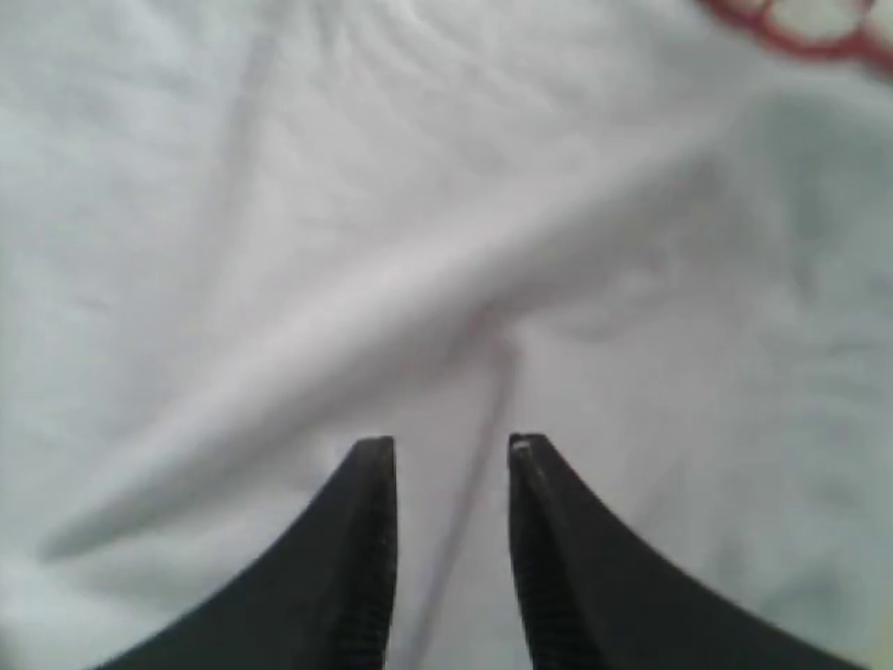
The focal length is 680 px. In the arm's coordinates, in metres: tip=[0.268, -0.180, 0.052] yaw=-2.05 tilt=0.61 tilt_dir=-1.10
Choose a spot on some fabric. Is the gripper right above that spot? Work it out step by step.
Fabric: pixel (304, 226)
Going straight down, the gripper lands at: (353, 454)
Gap right in the picture: about -0.015 m
Gap up in the picture: about 0.061 m
Picture right, in the arm's axes = (cos(yaw), sin(yaw)) = (cos(-2.05), sin(-2.05)) = (-0.461, -0.887)
Picture up, in the arm's axes = (-sin(yaw), cos(yaw)) = (0.887, -0.461)
Move = gap right * picture right + gap up * picture up = -0.015 * (-0.461, -0.887) + 0.061 * (0.887, -0.461) = (0.061, -0.015) m
New position = tip + move = (0.268, -0.180) + (0.061, -0.015) = (0.329, -0.195) m
Length of the move = sqrt(0.061^2 + (-0.015)^2) = 0.063 m
Lined up (within 0.02 m)? 0.063 >= 0.02, so no
